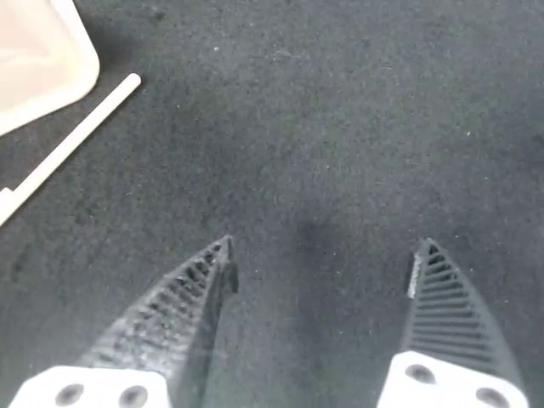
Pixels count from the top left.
In this picture, how far from the camera is the surface at (54, 117), in inches? Number only.
7.3

In this picture, how far from the camera is the surface at (160, 82), in inches? Number only.
7.3

In this picture, how far from the camera is the surface at (273, 301), in inches? Number only.
6.4

In this picture, how far from the camera is the surface at (422, 184), in inches? Number only.
6.7

In this picture, how far from the camera is the surface at (303, 365), in inches? Number only.
6.2

In this picture, how far from the camera is the surface at (368, 296), in inches? Number only.
6.4

Give me the depth of the surface at (121, 153). In inches, please. Number only.
7.1

